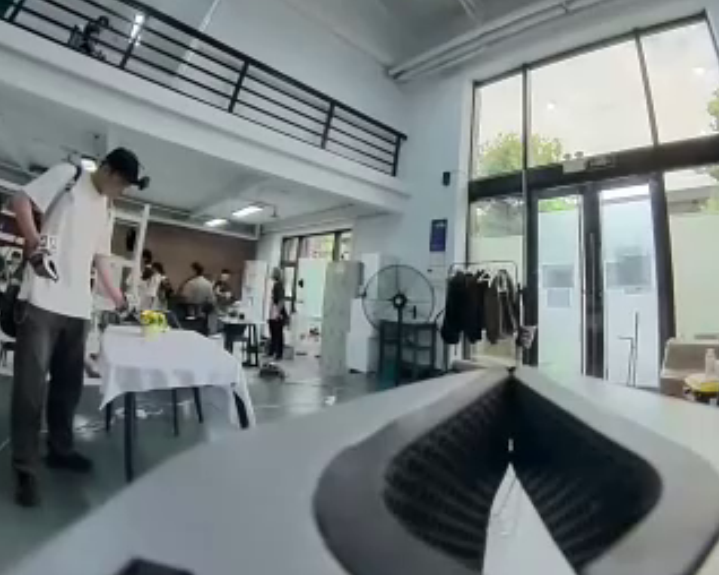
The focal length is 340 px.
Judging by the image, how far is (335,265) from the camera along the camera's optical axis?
5.824 metres

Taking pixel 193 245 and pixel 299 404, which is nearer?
pixel 299 404

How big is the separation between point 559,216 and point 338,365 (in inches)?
155.55

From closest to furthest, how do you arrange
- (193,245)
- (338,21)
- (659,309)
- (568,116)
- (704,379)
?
(704,379)
(659,309)
(568,116)
(338,21)
(193,245)

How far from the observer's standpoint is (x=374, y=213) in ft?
19.036

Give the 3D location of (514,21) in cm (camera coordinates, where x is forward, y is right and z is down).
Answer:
(325.7, 177.2, -346.3)

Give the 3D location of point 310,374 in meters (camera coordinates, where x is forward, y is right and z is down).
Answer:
(5.410, -0.730, 1.270)

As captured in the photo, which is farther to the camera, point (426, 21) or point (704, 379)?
point (426, 21)

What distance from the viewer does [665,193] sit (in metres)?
2.481

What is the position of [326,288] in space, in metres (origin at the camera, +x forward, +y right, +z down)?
(5.983, -0.535, 0.021)

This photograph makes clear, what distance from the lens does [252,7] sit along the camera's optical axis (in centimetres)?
384.0

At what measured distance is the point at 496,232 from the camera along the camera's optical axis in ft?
13.880

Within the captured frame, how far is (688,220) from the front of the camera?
7.597 ft

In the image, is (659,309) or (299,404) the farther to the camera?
(299,404)

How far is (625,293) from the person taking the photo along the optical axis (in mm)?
2919

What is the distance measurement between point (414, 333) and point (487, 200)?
6.792 ft

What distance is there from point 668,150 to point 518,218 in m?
2.036

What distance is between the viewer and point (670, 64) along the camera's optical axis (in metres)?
2.199

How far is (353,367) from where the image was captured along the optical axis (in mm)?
5310

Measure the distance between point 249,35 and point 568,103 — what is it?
4.316 meters

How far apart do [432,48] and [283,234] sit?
524.9cm

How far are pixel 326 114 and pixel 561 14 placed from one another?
11.472 ft

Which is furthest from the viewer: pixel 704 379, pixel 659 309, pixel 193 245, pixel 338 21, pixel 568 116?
pixel 193 245
